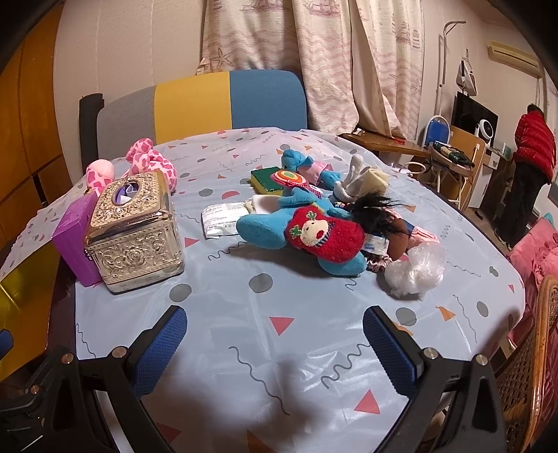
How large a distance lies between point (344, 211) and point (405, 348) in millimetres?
236

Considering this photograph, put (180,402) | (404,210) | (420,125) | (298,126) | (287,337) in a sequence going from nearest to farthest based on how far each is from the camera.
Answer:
(180,402), (287,337), (404,210), (298,126), (420,125)

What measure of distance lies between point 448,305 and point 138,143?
0.609m

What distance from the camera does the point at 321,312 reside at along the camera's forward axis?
0.751ft

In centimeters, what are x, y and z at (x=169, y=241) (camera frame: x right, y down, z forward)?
(-12.4, -0.3, 23.3)

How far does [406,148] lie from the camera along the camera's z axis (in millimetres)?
875

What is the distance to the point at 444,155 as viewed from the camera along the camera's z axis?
44.17 inches

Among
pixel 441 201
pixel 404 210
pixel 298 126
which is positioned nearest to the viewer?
pixel 404 210

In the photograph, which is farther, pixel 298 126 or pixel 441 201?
pixel 298 126

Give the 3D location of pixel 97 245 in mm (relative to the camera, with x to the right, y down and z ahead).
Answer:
(-200, 2, 182)

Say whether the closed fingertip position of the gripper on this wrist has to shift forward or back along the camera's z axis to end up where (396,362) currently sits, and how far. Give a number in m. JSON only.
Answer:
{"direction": "back", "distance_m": 0.062}

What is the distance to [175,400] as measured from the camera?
14.3cm

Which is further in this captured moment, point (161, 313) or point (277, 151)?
point (277, 151)

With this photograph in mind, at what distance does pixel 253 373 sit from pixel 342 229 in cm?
18.2

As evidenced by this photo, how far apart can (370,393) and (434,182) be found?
1.832 m

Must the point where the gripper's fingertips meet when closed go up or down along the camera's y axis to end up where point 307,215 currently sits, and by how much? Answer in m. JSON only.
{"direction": "up", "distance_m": 0.071}

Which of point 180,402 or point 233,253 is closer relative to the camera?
point 180,402

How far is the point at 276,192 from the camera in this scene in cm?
41.2

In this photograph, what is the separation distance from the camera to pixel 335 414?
0.139 m

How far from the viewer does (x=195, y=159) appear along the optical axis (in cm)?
64.1

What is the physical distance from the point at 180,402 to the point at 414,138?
1.887m

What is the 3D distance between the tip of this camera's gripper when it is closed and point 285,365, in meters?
0.095

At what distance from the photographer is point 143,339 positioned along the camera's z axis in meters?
0.071

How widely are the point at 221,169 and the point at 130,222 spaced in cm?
40.9

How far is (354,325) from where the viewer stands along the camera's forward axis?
0.213 m

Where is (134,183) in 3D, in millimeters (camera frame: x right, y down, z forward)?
(-209, -91, 264)

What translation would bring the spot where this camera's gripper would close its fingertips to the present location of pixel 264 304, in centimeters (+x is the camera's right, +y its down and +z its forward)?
(-1.2, 3.3, 10.9)
